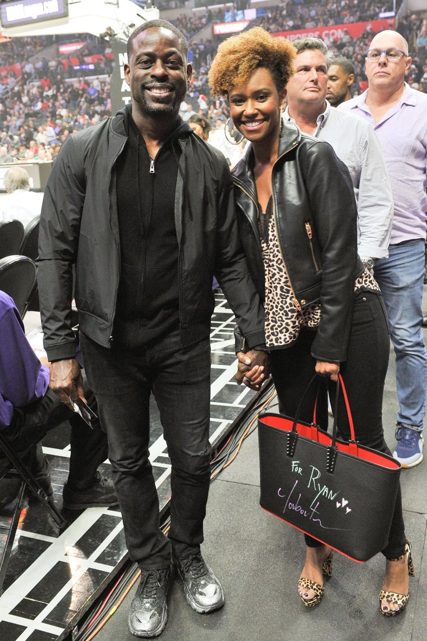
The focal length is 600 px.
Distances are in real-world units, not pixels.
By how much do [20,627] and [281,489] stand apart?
884 mm

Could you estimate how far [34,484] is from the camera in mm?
2113

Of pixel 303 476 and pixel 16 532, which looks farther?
pixel 16 532

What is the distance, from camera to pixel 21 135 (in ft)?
62.8

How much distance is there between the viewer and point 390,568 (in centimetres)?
174

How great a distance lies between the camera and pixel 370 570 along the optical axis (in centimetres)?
193

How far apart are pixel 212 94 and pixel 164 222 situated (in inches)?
14.6

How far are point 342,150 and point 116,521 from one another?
5.29 ft

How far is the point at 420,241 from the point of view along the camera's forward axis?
8.05 feet

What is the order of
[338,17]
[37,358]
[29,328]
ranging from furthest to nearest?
[338,17] → [29,328] → [37,358]

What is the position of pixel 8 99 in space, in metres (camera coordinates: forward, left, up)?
(20.95, 7.19, 7.75)

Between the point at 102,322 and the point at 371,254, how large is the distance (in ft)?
3.37

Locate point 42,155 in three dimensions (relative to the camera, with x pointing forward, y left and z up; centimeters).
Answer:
(1534, 440, 425)

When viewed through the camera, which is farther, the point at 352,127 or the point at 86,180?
the point at 352,127

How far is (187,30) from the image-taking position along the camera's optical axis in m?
17.9

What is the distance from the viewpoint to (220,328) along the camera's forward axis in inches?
175

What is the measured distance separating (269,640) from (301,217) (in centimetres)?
116

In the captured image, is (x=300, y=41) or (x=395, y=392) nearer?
(x=300, y=41)

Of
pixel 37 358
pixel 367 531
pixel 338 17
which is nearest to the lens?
pixel 367 531

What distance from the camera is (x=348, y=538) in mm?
1552

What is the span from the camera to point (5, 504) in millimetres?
2375

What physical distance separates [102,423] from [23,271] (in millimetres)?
997

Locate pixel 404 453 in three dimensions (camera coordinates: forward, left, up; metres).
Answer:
(2.50, -0.80, -0.56)
